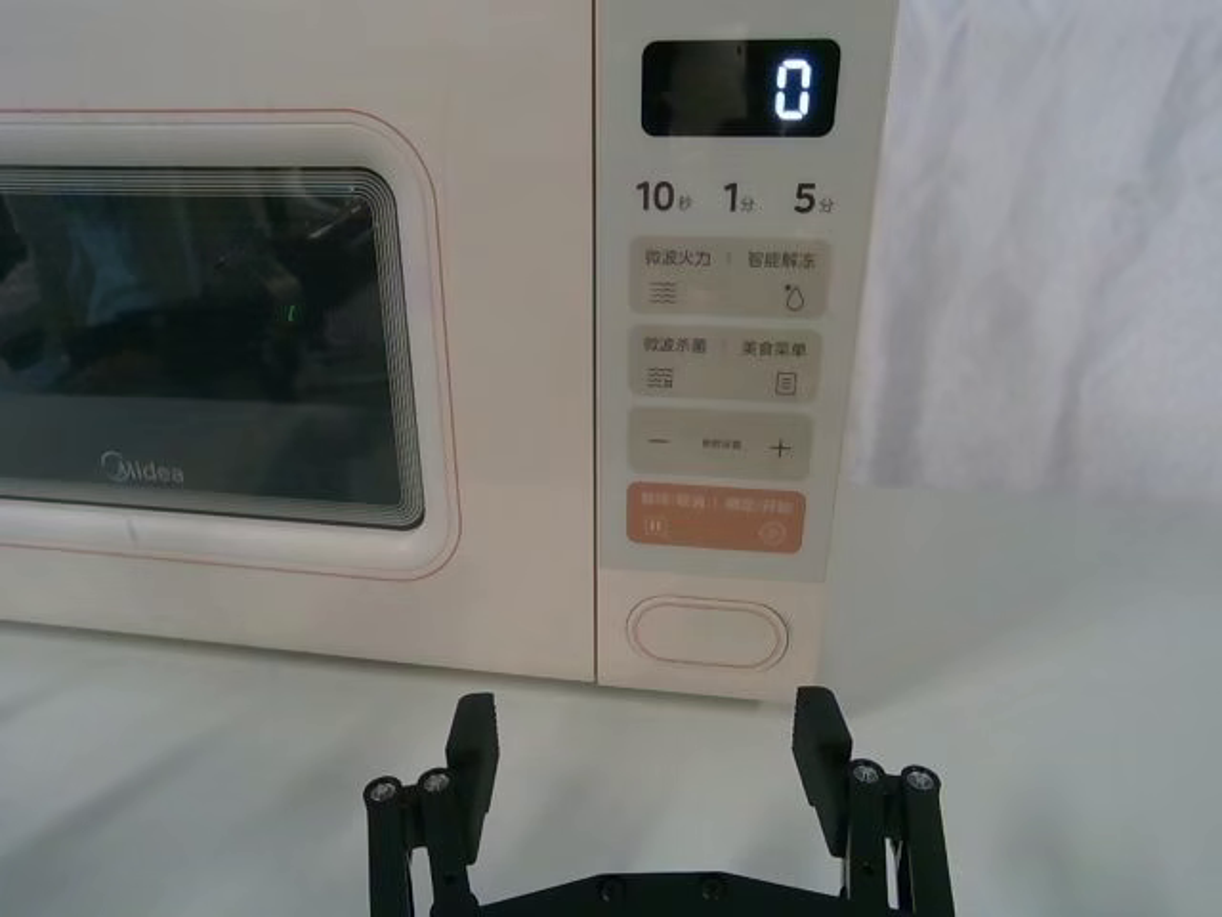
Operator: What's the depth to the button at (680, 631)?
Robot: 27.1 centimeters.
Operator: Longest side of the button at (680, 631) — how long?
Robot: 5.6 centimeters.
